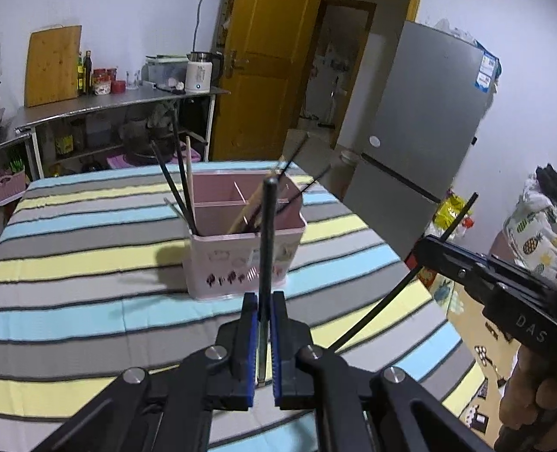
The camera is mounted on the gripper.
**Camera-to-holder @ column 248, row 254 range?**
Approximately 31.6cm

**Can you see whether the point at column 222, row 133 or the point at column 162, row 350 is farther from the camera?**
The point at column 222, row 133

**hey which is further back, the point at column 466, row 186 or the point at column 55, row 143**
The point at column 466, row 186

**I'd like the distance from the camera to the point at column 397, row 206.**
Approximately 125.2cm

